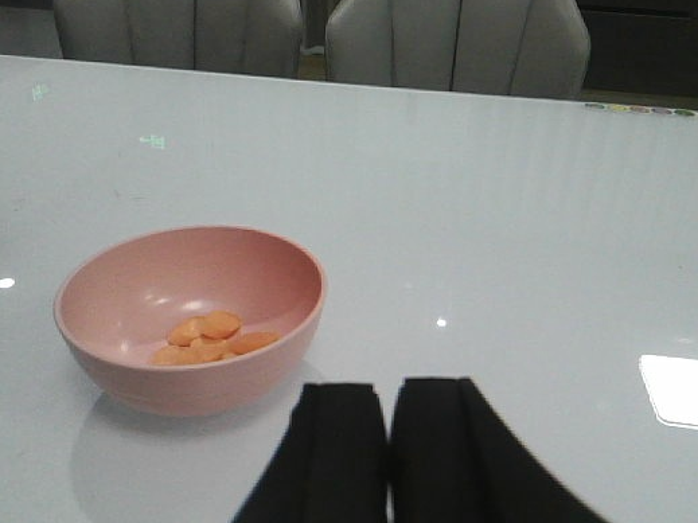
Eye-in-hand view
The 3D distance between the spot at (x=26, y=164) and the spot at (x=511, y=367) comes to forty-eight centimetres.
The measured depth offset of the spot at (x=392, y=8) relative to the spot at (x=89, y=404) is ninety centimetres.
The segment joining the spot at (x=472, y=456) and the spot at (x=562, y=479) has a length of twenty-five centimetres.
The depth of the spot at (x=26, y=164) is sixty-two centimetres.
